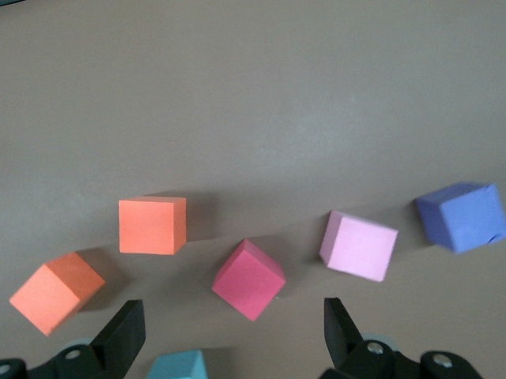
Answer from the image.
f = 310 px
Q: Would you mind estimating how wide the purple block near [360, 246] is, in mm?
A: 76 mm
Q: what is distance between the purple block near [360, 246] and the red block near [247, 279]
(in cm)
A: Straight line: 13.0 cm.
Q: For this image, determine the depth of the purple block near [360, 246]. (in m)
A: Around 0.334 m.
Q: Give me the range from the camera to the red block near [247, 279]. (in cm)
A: 34.0 cm from the camera.
